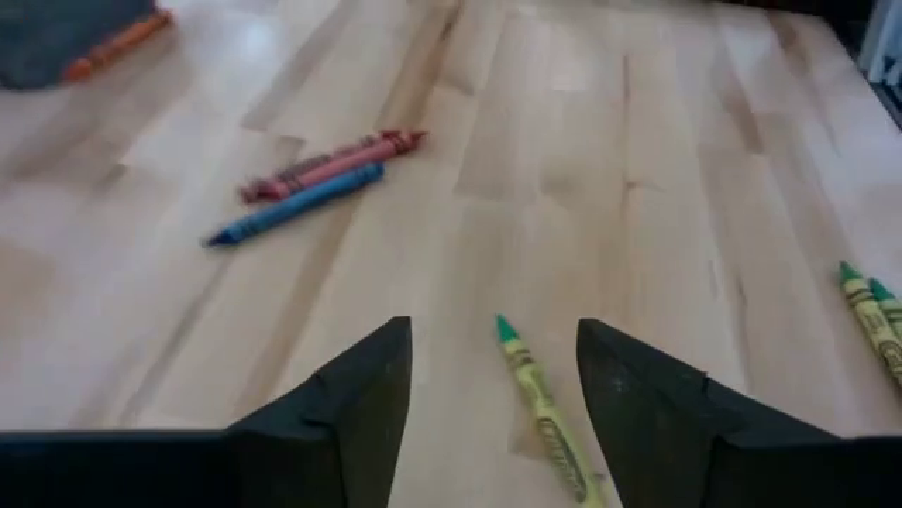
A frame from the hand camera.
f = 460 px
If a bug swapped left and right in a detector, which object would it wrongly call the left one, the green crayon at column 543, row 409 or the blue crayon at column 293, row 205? the green crayon
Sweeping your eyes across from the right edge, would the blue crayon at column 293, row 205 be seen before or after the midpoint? after
